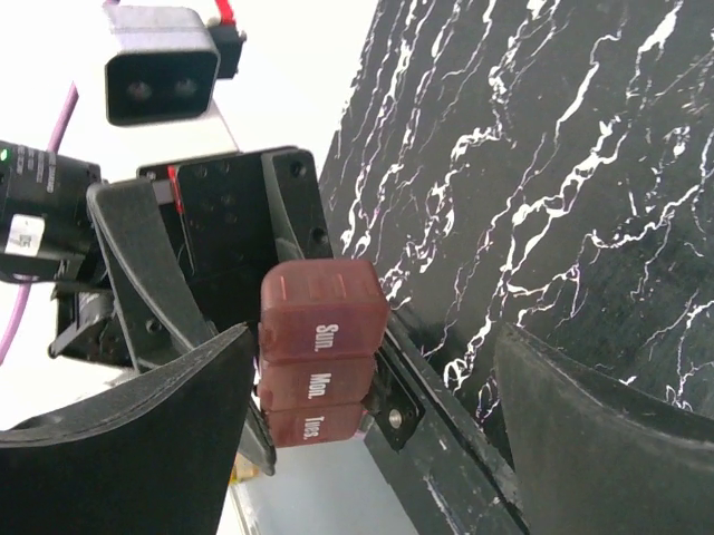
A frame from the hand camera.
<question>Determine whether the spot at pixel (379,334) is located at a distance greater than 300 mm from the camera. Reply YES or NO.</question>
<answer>NO</answer>
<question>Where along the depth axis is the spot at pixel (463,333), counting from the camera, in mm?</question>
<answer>Around 466 mm</answer>
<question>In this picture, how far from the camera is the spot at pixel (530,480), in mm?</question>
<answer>Around 111 mm</answer>
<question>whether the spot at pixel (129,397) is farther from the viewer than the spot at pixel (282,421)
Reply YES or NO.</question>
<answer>NO</answer>
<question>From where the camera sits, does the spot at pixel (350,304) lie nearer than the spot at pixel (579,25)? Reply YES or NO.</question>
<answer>YES</answer>
